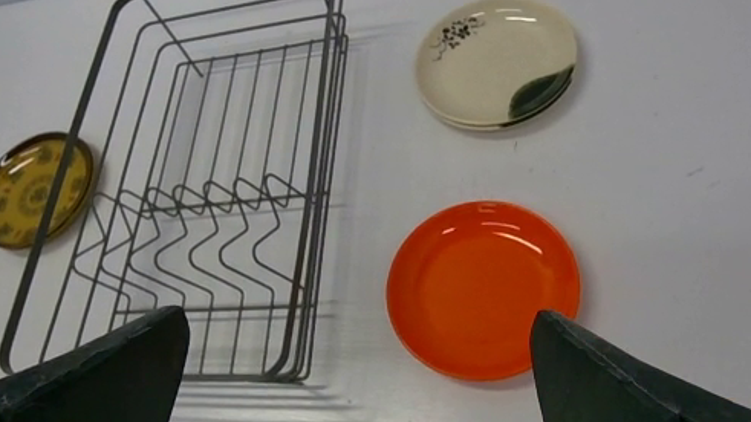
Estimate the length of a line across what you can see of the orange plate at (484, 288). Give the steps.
Real span ~ 15.0 cm
Edges: (419, 358), (543, 219)
Span in pixels = sqrt((543 - 419)**2 + (358 - 219)**2) = 186 px
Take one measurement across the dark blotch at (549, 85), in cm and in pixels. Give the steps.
Real span ~ 6.6 cm
Edges: (508, 112), (573, 71)
Span in pixels = sqrt((573 - 508)**2 + (112 - 71)**2) = 77 px
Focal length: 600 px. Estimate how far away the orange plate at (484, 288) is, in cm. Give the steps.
Distance from the camera = focal length * real span / span in pixels = 600 * 15.0 / 186 = 48.4 cm
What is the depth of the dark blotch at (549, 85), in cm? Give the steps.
Distance from the camera = focal length * real span / span in pixels = 600 * 6.6 / 77 = 51.4 cm
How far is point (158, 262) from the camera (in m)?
0.599
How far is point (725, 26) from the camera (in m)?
0.530
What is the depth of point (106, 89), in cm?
73.4
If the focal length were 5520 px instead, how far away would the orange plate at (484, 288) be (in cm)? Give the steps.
Distance from the camera = focal length * real span / span in pixels = 5520 * 15.0 / 186 = 445.2 cm
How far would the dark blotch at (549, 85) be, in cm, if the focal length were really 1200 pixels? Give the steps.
Distance from the camera = focal length * real span / span in pixels = 1200 * 6.6 / 77 = 102.9 cm
